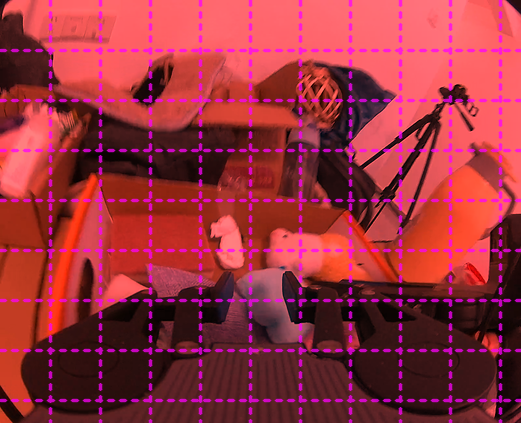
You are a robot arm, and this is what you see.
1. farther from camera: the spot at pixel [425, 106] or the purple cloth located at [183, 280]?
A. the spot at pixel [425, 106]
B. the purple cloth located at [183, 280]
A.
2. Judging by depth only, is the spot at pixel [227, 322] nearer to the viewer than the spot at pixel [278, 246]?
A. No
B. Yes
B.
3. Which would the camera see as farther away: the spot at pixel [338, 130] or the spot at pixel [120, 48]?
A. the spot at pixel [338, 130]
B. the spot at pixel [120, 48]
A.
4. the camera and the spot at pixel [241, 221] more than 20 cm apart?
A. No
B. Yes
B.
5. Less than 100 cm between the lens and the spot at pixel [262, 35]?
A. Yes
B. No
A.
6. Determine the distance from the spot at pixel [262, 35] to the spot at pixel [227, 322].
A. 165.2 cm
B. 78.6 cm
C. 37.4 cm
B.
